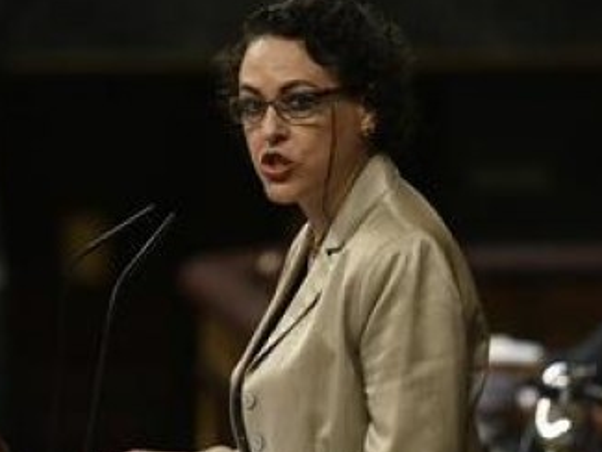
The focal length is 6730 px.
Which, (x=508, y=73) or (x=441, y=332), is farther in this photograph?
(x=508, y=73)

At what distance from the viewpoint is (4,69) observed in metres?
18.7

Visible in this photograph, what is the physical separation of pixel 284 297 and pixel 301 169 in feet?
0.80

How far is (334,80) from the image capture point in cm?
636

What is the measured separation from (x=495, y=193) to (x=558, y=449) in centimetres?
842

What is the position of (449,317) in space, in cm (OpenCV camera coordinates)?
(14, 9, 625)

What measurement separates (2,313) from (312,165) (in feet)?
30.4

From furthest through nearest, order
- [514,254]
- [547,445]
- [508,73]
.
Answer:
1. [508,73]
2. [514,254]
3. [547,445]

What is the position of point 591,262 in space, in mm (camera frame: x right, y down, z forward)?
(674, 84, 15589)

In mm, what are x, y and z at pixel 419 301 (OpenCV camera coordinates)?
(110, 70, 6258)

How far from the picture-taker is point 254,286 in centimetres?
1477

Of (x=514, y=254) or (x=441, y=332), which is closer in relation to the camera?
(x=441, y=332)

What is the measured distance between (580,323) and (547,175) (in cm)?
335

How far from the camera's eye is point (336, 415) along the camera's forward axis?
632cm

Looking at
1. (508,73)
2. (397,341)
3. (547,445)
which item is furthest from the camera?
(508,73)

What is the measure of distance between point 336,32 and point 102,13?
11.2 metres

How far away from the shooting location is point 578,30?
689 inches

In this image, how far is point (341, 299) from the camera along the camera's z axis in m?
6.33

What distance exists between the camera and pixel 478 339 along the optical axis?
643 cm

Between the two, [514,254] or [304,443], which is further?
[514,254]

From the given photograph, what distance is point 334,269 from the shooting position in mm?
6399

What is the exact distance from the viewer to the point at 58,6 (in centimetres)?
1752

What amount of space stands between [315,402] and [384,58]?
35 cm
